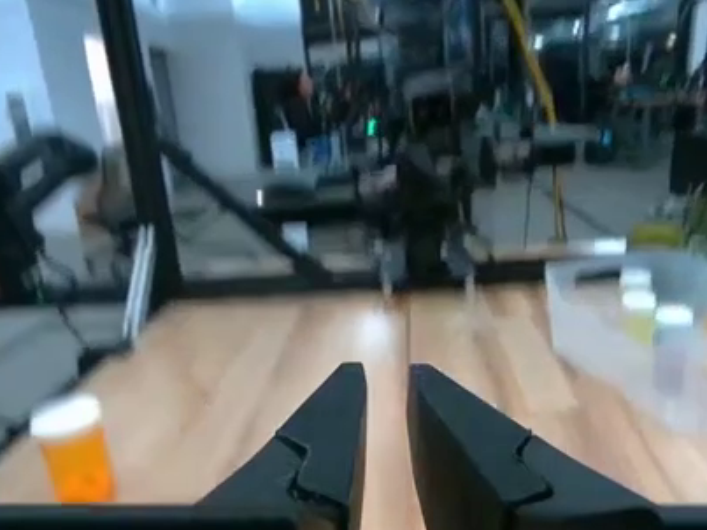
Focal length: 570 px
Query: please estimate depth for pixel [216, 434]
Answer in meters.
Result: 0.5 m
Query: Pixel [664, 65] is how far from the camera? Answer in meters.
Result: 4.1 m
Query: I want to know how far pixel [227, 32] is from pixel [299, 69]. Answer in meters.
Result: 0.6 m
